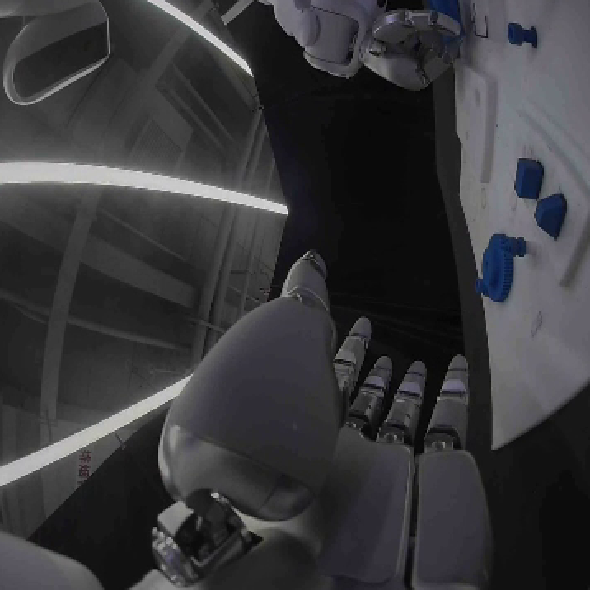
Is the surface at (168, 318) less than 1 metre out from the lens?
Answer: no
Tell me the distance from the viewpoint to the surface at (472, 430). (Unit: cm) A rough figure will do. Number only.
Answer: 24
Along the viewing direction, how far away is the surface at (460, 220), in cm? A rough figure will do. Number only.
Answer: 36
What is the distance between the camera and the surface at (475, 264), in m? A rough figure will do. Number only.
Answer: 0.29
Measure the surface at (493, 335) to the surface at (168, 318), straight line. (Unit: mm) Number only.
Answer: 2670
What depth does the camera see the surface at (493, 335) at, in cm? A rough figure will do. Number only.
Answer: 20
